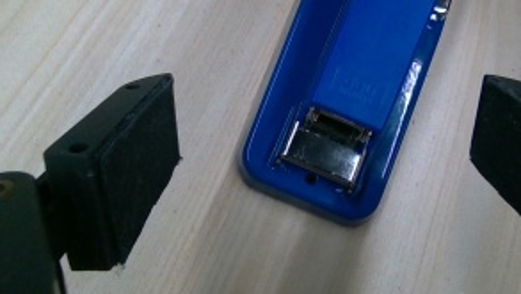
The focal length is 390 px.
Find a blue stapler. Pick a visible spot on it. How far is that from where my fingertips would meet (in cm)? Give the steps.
Where the fingertips would meet: at (333, 122), depth ≈ 11.4 cm
Blue stapler: at (344, 88), depth ≈ 10.9 cm
Ahead = object depth - fingertip depth = 10.9 - 11.4 = -0.5 cm
Right of the fingertips ≈ 0.3 cm
Down from the fingertips ≈ -1.0 cm
Straight-line distance = sqrt(ahead^2 + right^2 + down^2) = sqrt((-0.5)^2 + 0.3^2 + (-1.0)^2) = 1.2 cm
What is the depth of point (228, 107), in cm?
14.1
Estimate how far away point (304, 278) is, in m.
0.125
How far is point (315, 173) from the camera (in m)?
0.124
